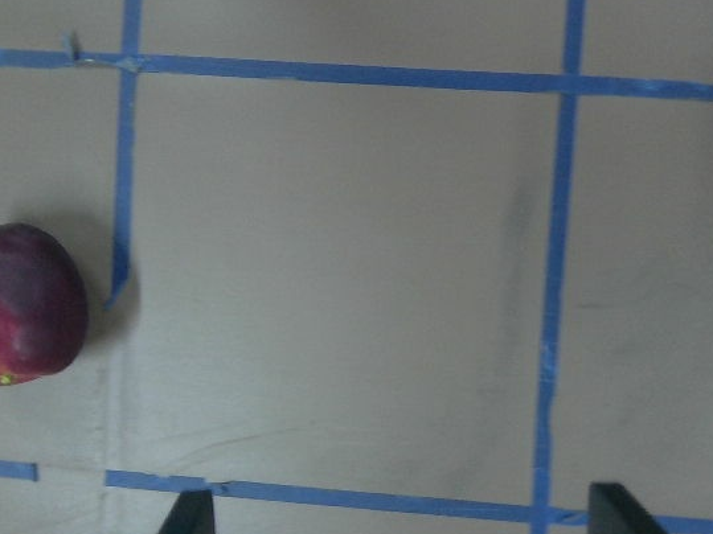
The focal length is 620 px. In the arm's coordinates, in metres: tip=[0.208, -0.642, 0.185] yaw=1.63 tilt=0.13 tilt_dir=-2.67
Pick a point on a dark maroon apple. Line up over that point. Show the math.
Dark maroon apple: pixel (7, 299)
Where the gripper would land: (392, 383)
Gap right in the image ≈ -0.183 m
Gap up in the image ≈ 0.053 m
Image right, in the arm's axes = (cos(yaw), sin(yaw)) = (cos(1.63), sin(1.63)) = (-0.059, 0.998)
Image up, in the arm's axes = (-sin(yaw), cos(yaw)) = (-0.998, -0.059)
Move = gap right · image right + gap up · image up = -0.183 · (-0.059, 0.998) + 0.053 · (-0.998, -0.059) = (-0.042, -0.186) m
Target = tip + move = (0.208, -0.642) + (-0.042, -0.186) = (0.166, -0.828) m
Distance to move = √((-0.042)² + (-0.186)²) = 0.191 m
Already lined up (within 0.02 m)? 0.191 ≥ 0.02, so no
